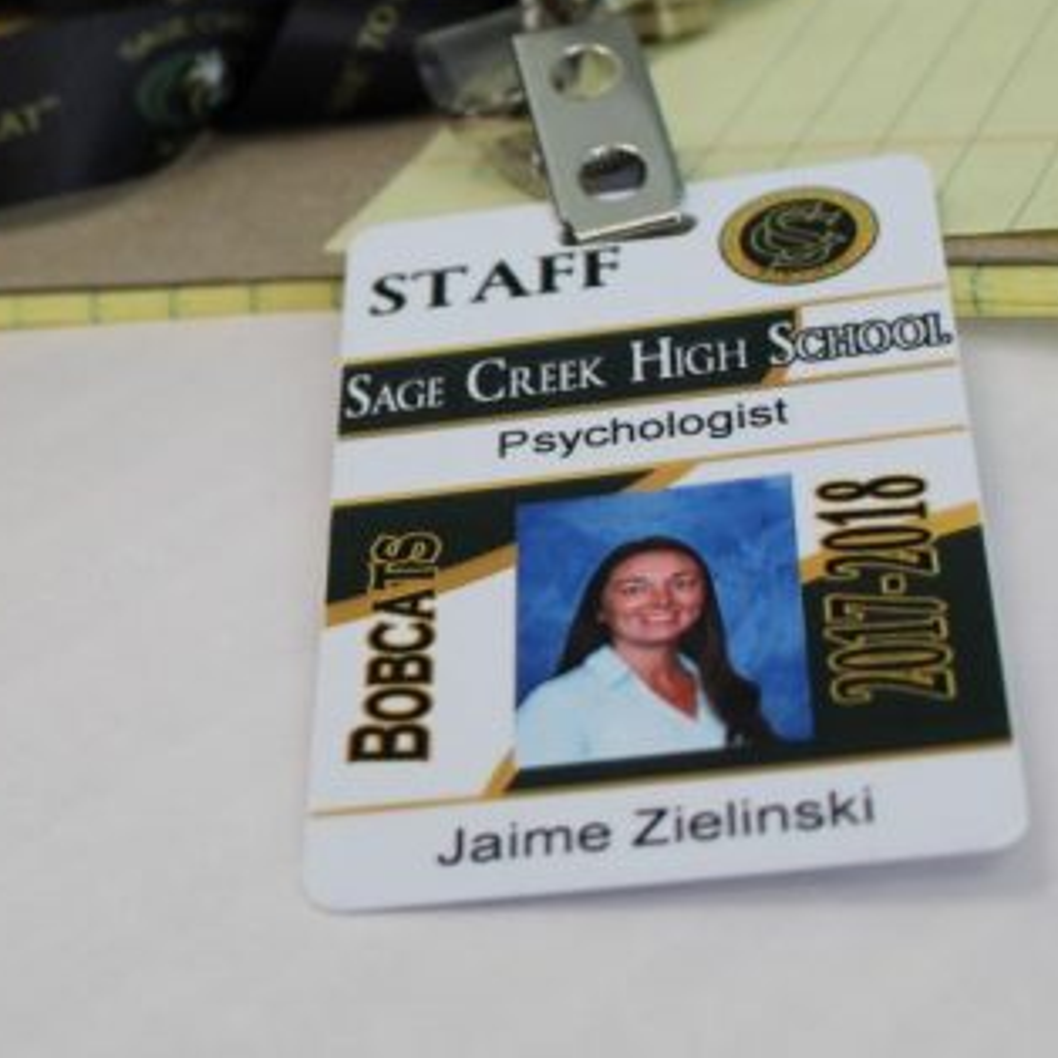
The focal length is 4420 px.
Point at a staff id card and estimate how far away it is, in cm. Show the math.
Location: (658, 557)
Endpoints: (429, 901), (914, 160)
Size in the image = √((914 - 429)² + (901 - 160)²) = 886 px
True size ≈ 7.9 cm
Depth = focal length · true size / size in the image = 4420 · 7.9 / 886 = 39.4 cm
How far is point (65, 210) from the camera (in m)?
0.470
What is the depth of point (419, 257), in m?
0.437
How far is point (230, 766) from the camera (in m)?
0.391
